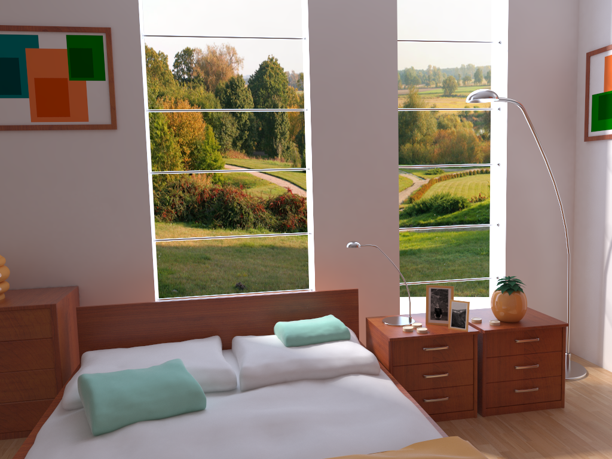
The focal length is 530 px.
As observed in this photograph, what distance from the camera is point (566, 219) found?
3.30m

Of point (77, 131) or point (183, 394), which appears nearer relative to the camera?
point (183, 394)

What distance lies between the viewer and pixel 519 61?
315 cm

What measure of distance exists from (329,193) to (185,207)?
2.25 metres

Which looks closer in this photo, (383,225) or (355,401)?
(355,401)

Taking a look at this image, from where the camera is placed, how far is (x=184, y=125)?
4827mm

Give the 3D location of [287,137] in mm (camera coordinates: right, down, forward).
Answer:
(-173, -874, 5019)

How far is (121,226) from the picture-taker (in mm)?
2832

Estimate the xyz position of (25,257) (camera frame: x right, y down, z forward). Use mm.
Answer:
(-1462, 145, 2762)

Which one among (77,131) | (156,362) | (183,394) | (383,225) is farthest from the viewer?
(383,225)

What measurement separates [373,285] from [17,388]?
1.89 m

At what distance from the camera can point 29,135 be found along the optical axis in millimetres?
2712

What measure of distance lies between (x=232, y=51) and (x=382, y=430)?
397 centimetres

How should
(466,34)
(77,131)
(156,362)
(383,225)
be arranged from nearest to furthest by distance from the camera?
(156,362), (77,131), (383,225), (466,34)

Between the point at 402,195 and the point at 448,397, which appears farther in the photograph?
the point at 402,195

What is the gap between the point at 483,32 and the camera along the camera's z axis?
15.9 feet

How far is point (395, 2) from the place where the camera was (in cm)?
298

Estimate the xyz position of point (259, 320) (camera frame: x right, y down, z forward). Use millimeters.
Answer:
(-244, 474, 2756)

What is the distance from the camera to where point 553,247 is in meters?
3.30

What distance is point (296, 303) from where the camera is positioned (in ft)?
9.13

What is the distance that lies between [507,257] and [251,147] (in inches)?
104

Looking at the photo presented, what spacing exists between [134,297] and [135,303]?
25cm

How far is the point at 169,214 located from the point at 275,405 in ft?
10.4
